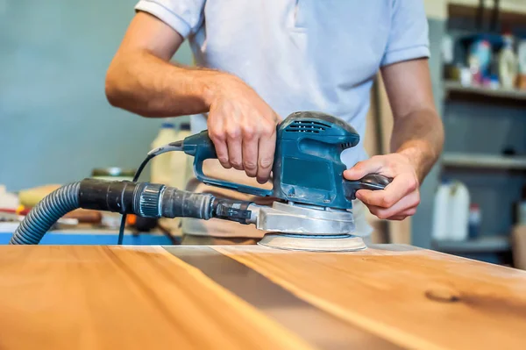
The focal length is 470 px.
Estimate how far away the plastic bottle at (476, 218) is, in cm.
232.4
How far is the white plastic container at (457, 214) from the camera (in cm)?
228.1
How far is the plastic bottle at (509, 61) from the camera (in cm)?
233.4
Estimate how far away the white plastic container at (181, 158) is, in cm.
138.5
